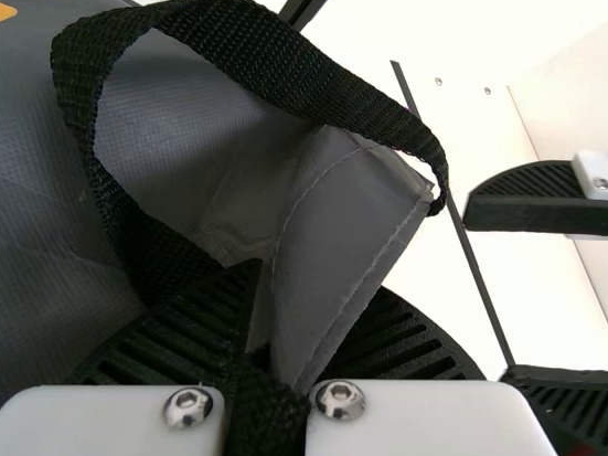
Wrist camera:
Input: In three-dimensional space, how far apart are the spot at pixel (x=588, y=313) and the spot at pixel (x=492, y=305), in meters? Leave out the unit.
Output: 0.254
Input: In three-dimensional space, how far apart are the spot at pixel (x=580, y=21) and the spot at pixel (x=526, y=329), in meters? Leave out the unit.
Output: 0.461
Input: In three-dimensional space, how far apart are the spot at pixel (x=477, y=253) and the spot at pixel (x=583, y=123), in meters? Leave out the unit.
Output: 0.343
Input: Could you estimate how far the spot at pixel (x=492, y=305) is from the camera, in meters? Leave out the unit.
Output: 0.508
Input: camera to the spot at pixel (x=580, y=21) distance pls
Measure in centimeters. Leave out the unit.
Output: 62.1
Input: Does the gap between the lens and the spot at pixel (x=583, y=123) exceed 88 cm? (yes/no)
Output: No
